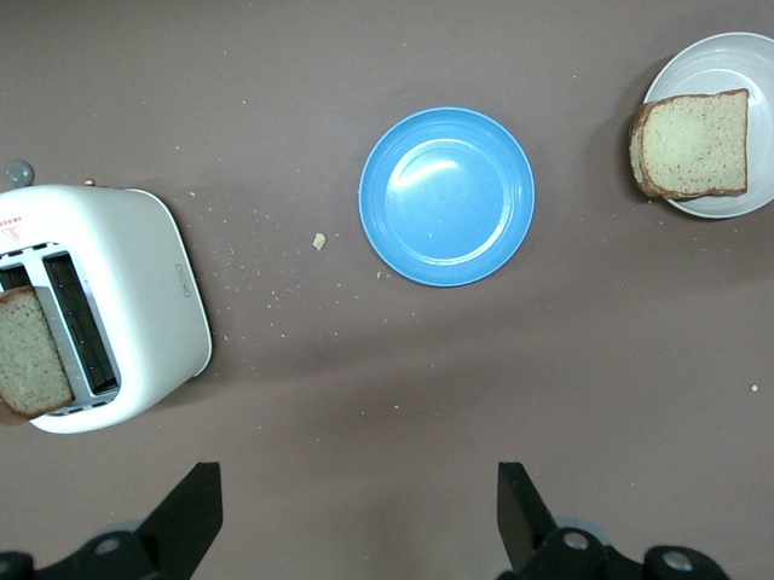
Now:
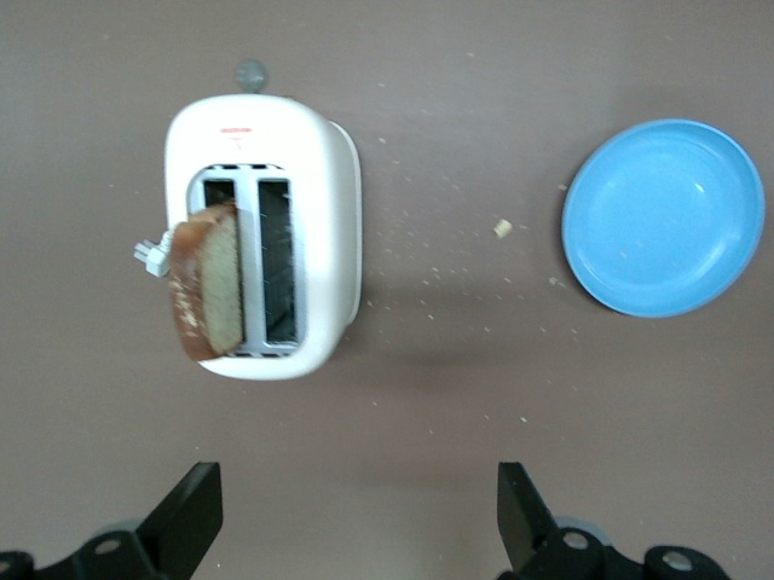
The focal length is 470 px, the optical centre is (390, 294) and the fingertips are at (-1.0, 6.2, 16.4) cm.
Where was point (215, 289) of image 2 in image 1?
[10, 358]
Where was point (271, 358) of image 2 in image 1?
[100, 406]
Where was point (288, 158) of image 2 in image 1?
[60, 234]
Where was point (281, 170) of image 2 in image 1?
[57, 245]
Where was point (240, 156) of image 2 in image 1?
[19, 242]
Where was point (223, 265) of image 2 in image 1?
[19, 337]
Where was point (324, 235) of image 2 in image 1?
[112, 289]
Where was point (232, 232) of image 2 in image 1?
[31, 307]
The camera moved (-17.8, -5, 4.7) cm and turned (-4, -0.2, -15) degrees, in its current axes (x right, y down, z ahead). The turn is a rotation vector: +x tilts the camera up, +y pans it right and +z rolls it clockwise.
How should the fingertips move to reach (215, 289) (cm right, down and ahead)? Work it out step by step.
Match in image 1: (10, 358)
Lens distortion: small
With the camera's turn undone = (10, 358) rotated by (4, 0.2, 15) degrees = (13, 225)
Shift in x = 13 − 215 = -202 px
Pixels from centre = 13 − 390 = -377 px
Depth = (focal length × move right − pixels from centre × move ahead) ÷ shift = (470 × (-17.8) − (-377) × 4.7) ÷ (-202) = (-8366 − (-1771.9)) ÷ (-202) = -6594.1 ÷ (-202) = 32.6 cm
Right of the camera = (x − centre x) × depth ÷ focal length = (215 − 390) × 32.6 ÷ 470 = -12.1 cm
Down from the camera = (y − centre y) × depth ÷ focal length = (289 − 294) × 32.6 ÷ 470 = -0.3 cm
Offset = (right, down, depth) − fingertips = (-12.1, -0.3, 32.6) − (-1.0, 6.2, 16.4) = (-11.1, -6.5, 16.2) cm
Between the fingers? no
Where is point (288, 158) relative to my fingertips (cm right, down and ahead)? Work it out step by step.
Match in image 1: (60, 234)
Lens distortion: small
With the camera's turn undone = (60, 234) rotated by (4, 0.2, 15) degrees = (88, 116)
Shift in x = 88 − 288 = -200 px
Pixels from centre = 88 − 390 = -302 px
Depth = (focal length × move right − pixels from centre × move ahead) ÷ shift = (470 × (-17.8) − (-302) × 4.7) ÷ (-200) = (-8366 − (-1419.4)) ÷ (-200) = -6946.6 ÷ (-200) = 34.7 cm
Right of the camera = (x − centre x) × depth ÷ focal length = (288 − 390) × 34.7 ÷ 470 = -7.5 cm
Down from the camera = (y − centre y) × depth ÷ focal length = (158 − 294) × 34.7 ÷ 470 = -10.0 cm
Offset = (right, down, depth) − fingertips = (-7.5, -10.0, 34.7) − (-1.0, 6.2, 16.4) = (-6.5, -16.2, 18.3) cm
Between the fingers? no
